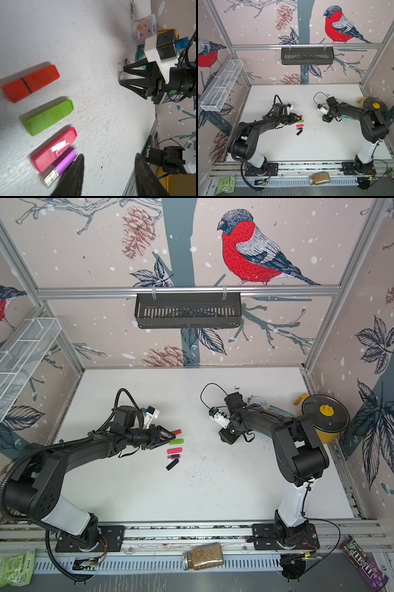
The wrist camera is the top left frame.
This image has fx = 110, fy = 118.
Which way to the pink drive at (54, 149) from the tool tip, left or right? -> left
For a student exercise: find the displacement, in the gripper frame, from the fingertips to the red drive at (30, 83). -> 0.079m left, 0.048m up, 0.041m forward
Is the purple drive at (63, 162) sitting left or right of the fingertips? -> left
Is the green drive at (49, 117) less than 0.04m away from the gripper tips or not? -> nope
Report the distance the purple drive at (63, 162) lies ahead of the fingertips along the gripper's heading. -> 0.029m
